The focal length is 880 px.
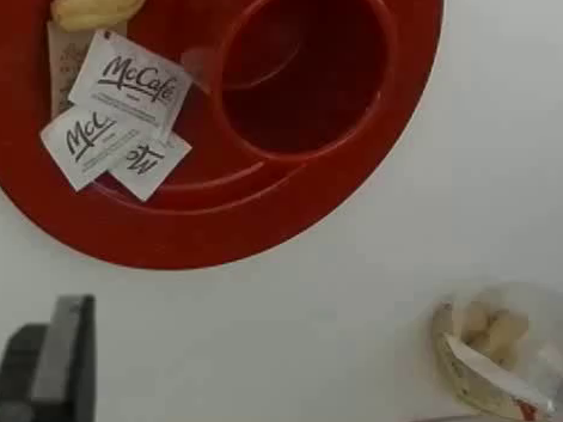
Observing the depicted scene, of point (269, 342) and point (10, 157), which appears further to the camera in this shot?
point (269, 342)

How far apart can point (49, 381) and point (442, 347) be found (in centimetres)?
53.0

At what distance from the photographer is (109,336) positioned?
551mm

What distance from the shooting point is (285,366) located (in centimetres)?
62.3

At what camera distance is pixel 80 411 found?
0.416 ft

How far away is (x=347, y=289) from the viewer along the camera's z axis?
1.993 ft

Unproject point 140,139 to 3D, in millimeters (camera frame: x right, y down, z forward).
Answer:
(-77, -39, 472)

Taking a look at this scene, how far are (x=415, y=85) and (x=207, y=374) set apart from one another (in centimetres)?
23.6

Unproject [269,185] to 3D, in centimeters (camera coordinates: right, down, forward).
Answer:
(-0.8, -1.5, 53.1)

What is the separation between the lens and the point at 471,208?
61.0 cm

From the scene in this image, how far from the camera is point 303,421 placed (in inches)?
25.94

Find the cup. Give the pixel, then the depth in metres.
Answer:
(304,66), 0.483 metres

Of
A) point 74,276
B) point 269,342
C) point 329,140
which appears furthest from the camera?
point 269,342

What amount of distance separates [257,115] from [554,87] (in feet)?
0.732

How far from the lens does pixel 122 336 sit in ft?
1.821

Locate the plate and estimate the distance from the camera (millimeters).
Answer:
(189, 242), 526 millimeters

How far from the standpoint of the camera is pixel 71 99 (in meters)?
0.443

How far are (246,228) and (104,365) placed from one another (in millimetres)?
132
